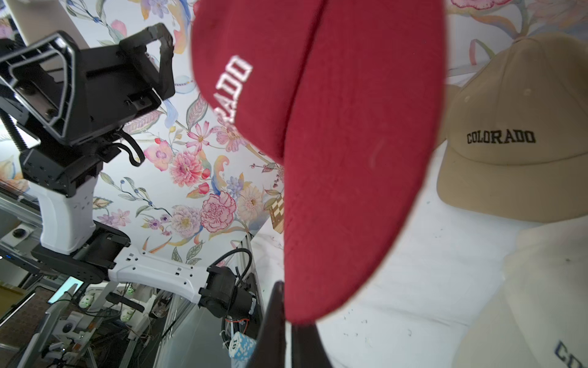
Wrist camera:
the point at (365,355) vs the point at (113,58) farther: The point at (365,355)
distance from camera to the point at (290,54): 6.6 cm
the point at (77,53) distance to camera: 14.0 cm
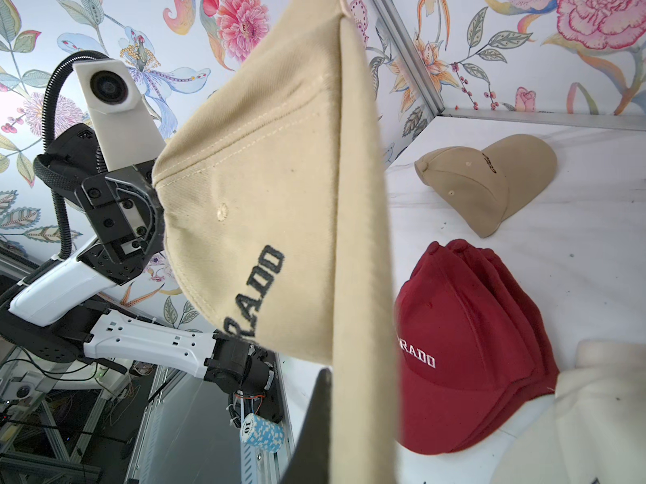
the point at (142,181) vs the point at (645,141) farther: The point at (645,141)
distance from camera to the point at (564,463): 22.8 cm
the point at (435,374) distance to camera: 31.3 cm
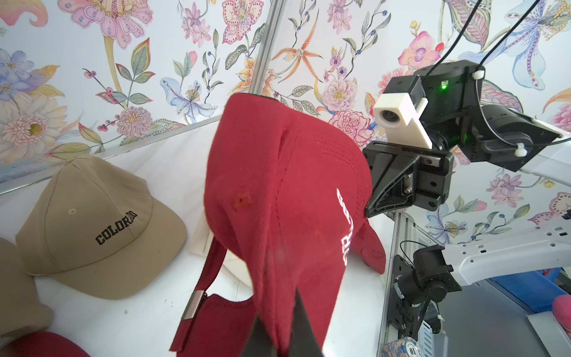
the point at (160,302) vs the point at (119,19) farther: The point at (119,19)
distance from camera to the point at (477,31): 49.5 cm
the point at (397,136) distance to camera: 25.0 cm
